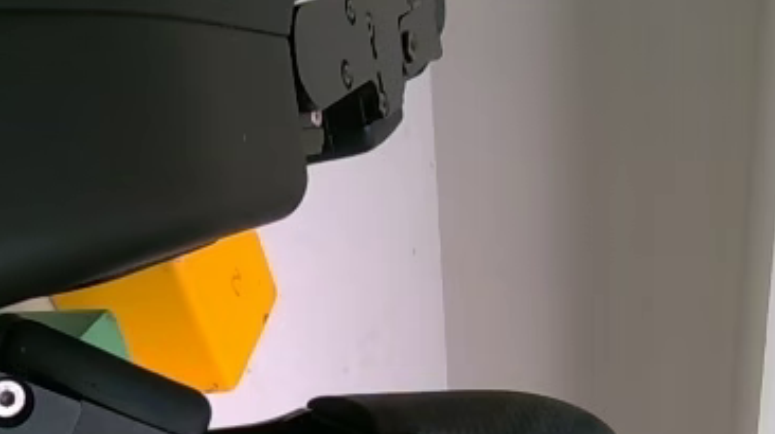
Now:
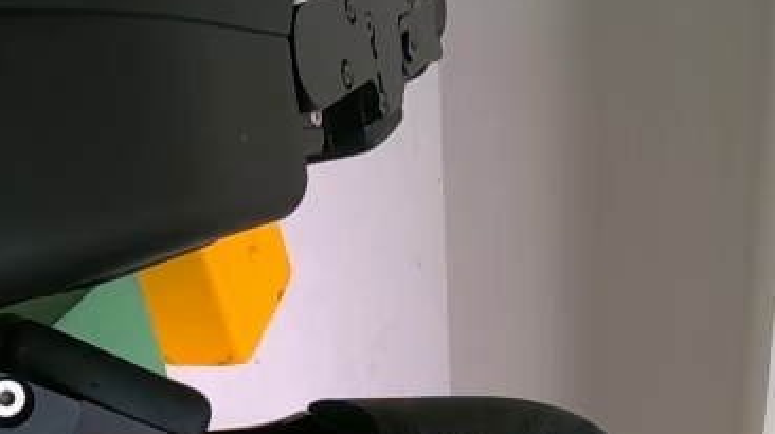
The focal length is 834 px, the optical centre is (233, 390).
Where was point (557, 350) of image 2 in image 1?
[554, 330]
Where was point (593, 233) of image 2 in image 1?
[587, 213]
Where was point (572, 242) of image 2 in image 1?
[566, 222]
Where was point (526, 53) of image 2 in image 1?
[516, 32]
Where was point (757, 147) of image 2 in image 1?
[750, 123]
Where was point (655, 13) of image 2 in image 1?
out of view
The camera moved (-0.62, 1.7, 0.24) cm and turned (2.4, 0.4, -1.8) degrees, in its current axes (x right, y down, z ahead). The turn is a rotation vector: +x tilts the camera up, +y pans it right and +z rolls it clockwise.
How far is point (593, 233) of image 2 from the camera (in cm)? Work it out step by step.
Match in image 1: (587, 213)
Lens distortion: small
Corrected for the turn = (587, 213) rotated by (-2.4, -0.4, 1.8) degrees = (582, 261)
Parallax in y = 261 - 233 = 28 px
Pixels from centre = 261 - 390 = -129 px
Depth = (focal length * move down - pixels from centre * move ahead) / parallax = (834 * 1.7 - (-129) * 0.24) / 28 = (1417.8 - (-30.96)) / 28 = 1448.76 / 28 = 51.7 cm
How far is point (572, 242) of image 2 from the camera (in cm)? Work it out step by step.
Match in image 1: (566, 222)
Lens distortion: small
Corrected for the turn = (566, 222) rotated by (-2.4, -0.4, 1.8) degrees = (561, 269)
Parallax in y = 269 - 242 = 27 px
Pixels from centre = 269 - 390 = -121 px
Depth = (focal length * move down - pixels from centre * move ahead) / parallax = (834 * 1.7 - (-121) * 0.24) / 27 = (1417.8 - (-29.04)) / 27 = 1446.84 / 27 = 53.6 cm
